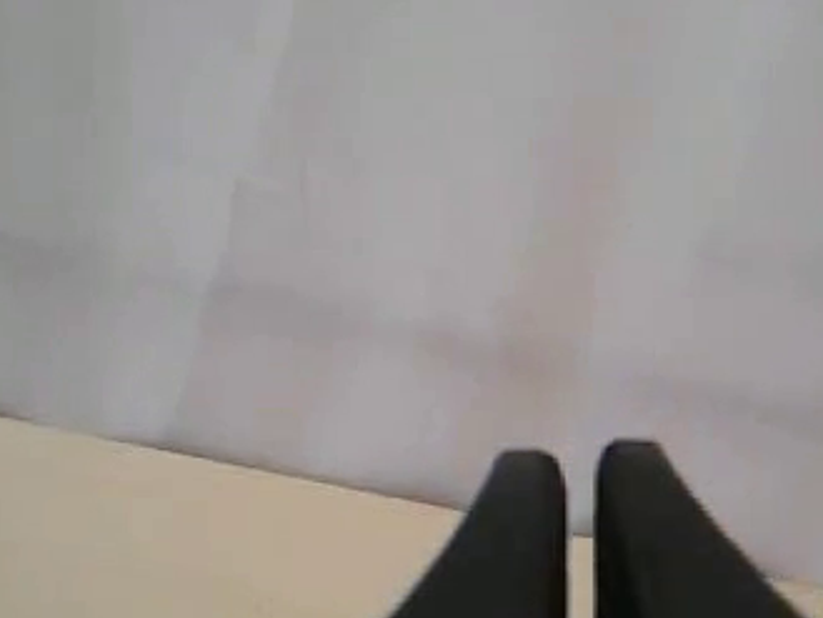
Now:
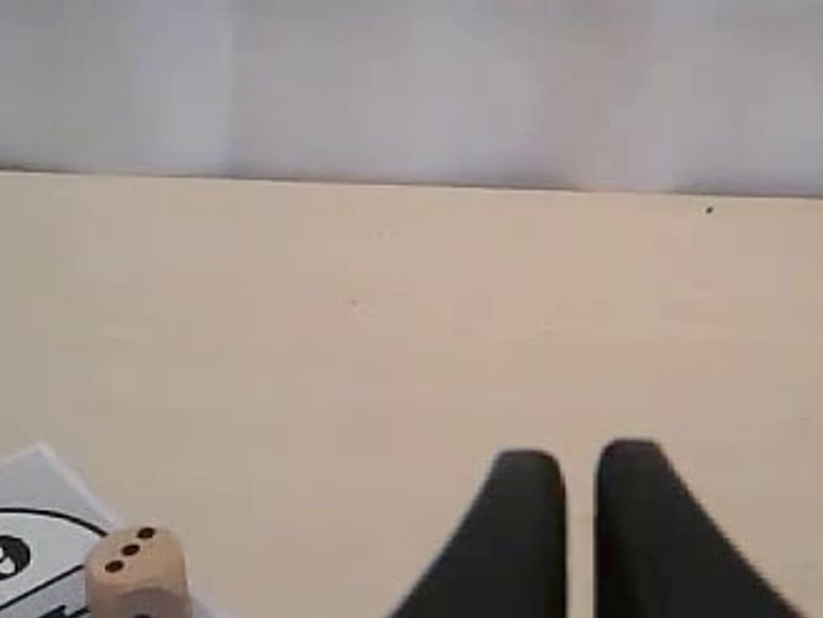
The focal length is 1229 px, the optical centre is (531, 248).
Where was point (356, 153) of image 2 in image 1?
[289, 446]
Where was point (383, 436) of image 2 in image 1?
out of view
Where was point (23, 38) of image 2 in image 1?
[10, 297]
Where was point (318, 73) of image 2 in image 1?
[270, 372]
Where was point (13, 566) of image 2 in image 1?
out of view
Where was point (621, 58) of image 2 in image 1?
[542, 408]
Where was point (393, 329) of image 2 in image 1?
out of view
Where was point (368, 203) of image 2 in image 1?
[291, 498]
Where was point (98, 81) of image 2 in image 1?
[68, 344]
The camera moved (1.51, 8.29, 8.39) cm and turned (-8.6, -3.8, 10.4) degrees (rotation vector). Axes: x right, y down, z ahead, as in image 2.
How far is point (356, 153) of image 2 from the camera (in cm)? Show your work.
In image 1: (289, 446)
Lens distortion: small
Without the rotation = (289, 446) rotated by (8.6, 3.8, -10.4) degrees = (397, 292)
Disparity in y = 292 − 153 = 139 px
Pixels from centre = 292 − 248 = 44 px
Depth = (focal length × move down − pixels from centre × move ahead) ÷ disparity = (1229 × 8.29 − 44 × 8.39) ÷ 139 = (10188.41 − 369.16) ÷ 139 = 9819.25 ÷ 139 = 70.6 cm
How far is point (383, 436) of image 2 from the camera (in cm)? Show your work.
In image 1: out of view, so can't triangulate
Depth ≈ 50.0 cm
